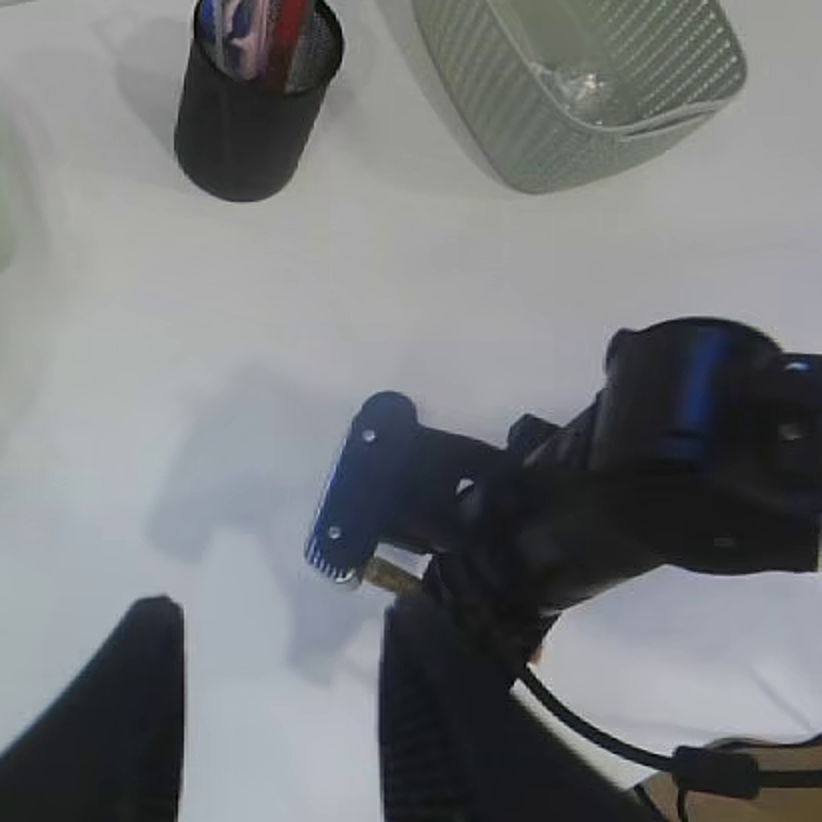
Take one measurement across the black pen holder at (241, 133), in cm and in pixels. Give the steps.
Physical span ≈ 7.6 cm
Opposite edges: (184, 84), (318, 106)
Apparent span = √((318 − 184)² + (106 − 84)²) = 136 px
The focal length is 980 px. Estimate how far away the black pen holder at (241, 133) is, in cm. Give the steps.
Distance from the camera = focal length × physical span ÷ apparent span = 980 × 7.6 ÷ 136 = 54.8 cm
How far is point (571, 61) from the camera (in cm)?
70.4
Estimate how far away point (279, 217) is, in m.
0.613
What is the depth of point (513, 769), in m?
0.080
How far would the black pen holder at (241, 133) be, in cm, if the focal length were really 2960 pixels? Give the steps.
Distance from the camera = focal length × physical span ÷ apparent span = 2960 × 7.6 ÷ 136 = 165.4 cm
